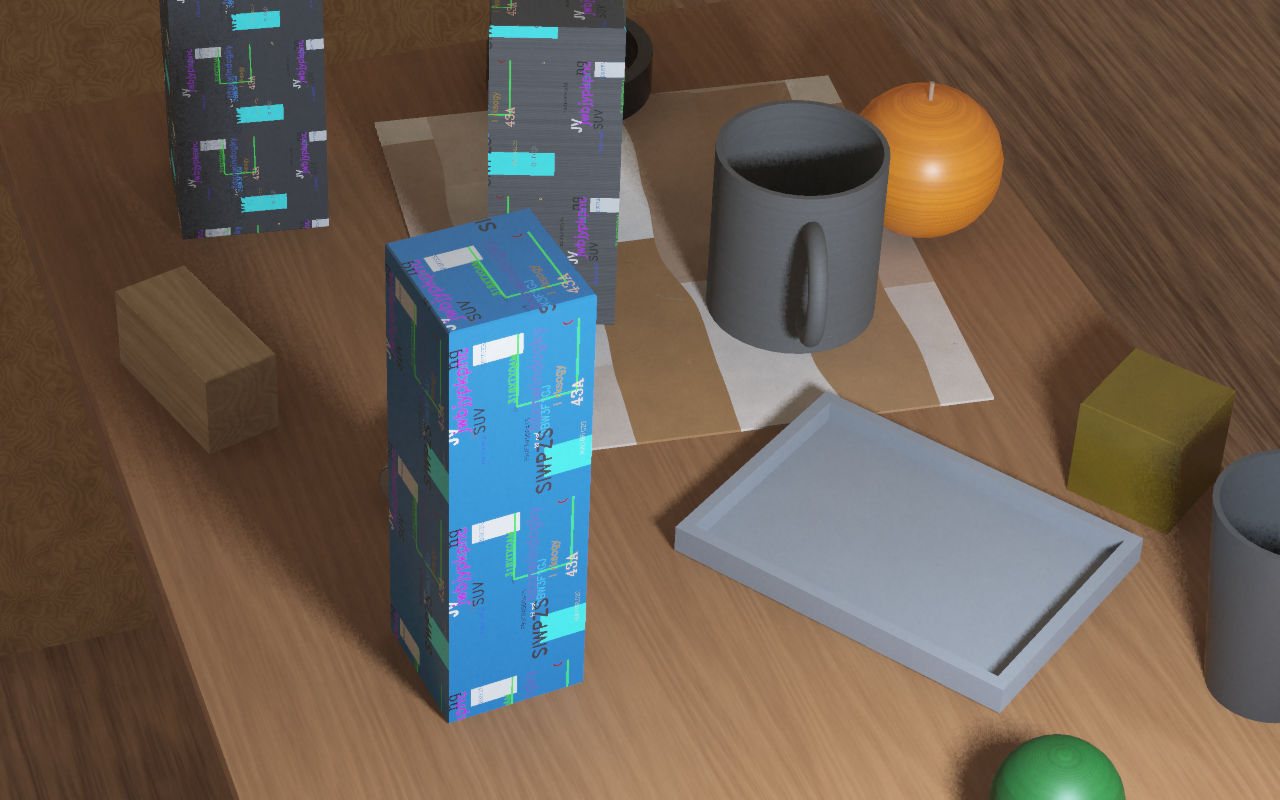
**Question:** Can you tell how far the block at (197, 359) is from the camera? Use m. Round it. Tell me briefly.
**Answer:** Estimated at 1.5 metres.

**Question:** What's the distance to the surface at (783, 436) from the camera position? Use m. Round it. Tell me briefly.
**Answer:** Approximately 1.5 metres.

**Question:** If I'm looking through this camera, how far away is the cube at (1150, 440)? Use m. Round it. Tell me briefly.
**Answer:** Roughly 1.5 metres from the viewpoint.

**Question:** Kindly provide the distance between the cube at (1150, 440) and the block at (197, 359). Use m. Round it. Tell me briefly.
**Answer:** Roughly 0.4 metres.

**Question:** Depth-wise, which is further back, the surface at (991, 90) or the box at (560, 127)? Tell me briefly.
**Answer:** Farther: the surface at (991, 90)

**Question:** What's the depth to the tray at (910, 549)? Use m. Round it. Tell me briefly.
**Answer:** Roughly 1.5 metres from the viewpoint.

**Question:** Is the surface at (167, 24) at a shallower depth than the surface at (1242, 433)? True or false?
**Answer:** True.

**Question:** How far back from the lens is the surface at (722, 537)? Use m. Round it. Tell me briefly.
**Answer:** 1.5 metres from the camera.

